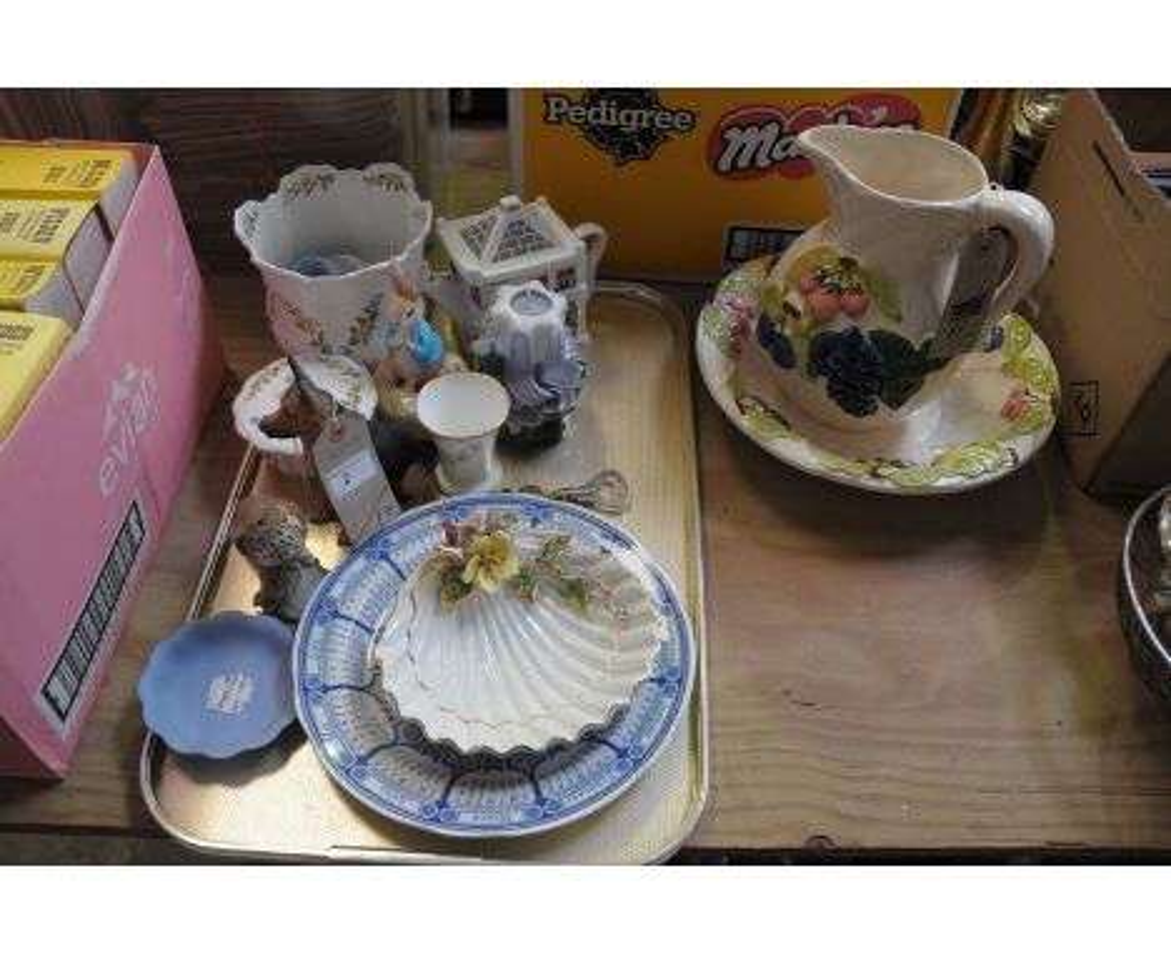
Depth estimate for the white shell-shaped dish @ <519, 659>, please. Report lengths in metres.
0.983
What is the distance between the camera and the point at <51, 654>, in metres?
0.907
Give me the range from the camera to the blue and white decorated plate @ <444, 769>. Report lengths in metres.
0.931
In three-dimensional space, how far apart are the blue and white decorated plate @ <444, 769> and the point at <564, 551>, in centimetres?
17.2
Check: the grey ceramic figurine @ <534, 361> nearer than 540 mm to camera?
No
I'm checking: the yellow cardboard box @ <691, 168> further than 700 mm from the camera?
Yes
